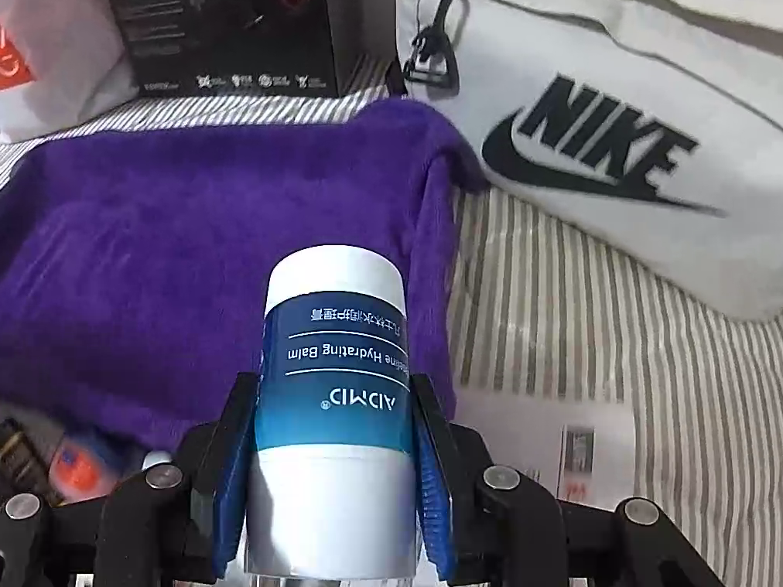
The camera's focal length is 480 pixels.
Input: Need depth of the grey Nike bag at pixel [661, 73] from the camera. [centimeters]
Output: 17.4
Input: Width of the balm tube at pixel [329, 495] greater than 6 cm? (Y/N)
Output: N.
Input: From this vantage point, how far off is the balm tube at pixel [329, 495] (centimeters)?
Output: 8.2
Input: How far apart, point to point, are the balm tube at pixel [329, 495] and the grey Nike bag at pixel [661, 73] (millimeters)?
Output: 226
